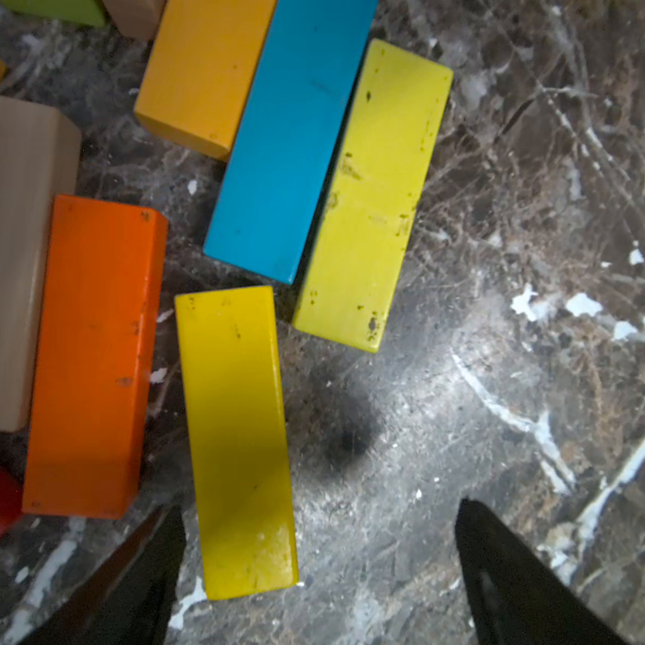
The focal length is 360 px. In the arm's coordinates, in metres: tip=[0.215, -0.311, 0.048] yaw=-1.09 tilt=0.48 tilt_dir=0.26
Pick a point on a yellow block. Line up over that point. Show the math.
Yellow block: at (237, 436)
Where the gripper would land: (303, 461)
Gap right in the picture ≈ -0.022 m
Gap up in the picture ≈ 0.015 m
Picture right, in the arm's axes = (cos(yaw), sin(yaw)) = (cos(-1.09), sin(-1.09)) = (0.462, -0.887)
Picture up, in the arm's axes = (-sin(yaw), cos(yaw)) = (0.887, 0.462)
Move = gap right × picture right + gap up × picture up = -0.022 × (0.462, -0.887) + 0.015 × (0.887, 0.462) = (0.003, 0.026) m
New position = tip + move = (0.215, -0.311) + (0.003, 0.026) = (0.218, -0.285) m
Distance to move = √(0.003² + 0.026²) = 0.026 m
Lined up before moving (within 0.02 m)? 0.026 ≥ 0.02, so no
